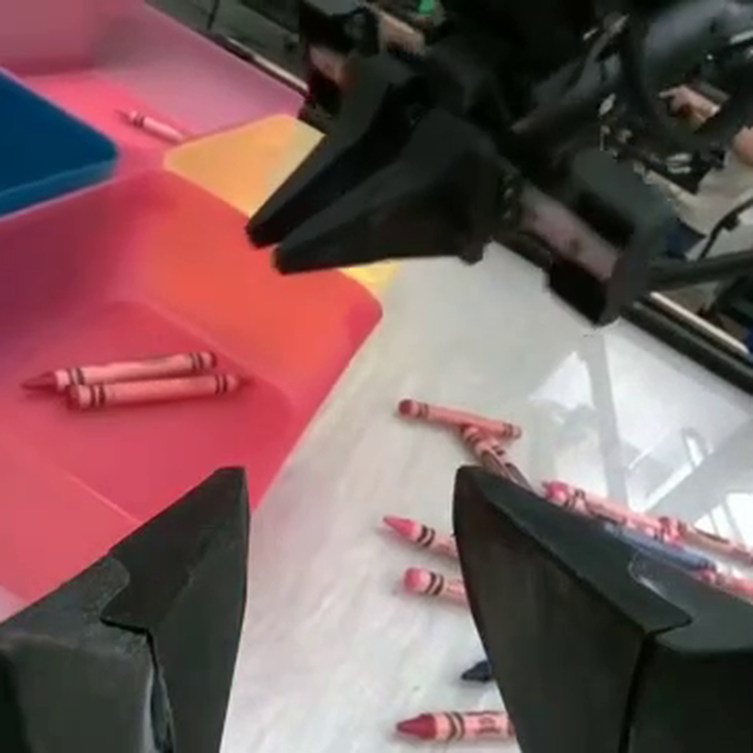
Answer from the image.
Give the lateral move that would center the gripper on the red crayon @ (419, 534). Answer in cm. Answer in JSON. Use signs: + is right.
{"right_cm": 4.7}
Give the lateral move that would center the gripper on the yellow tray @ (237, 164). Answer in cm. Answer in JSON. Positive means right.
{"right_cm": -4.5}
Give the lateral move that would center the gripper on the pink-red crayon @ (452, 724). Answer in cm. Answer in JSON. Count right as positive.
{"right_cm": 4.5}
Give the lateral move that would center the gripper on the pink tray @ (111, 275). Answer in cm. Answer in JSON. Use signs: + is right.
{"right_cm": -9.8}
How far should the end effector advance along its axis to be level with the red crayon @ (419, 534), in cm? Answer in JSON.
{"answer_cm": 16.4}
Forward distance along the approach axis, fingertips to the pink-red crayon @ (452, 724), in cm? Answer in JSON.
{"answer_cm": 7.8}
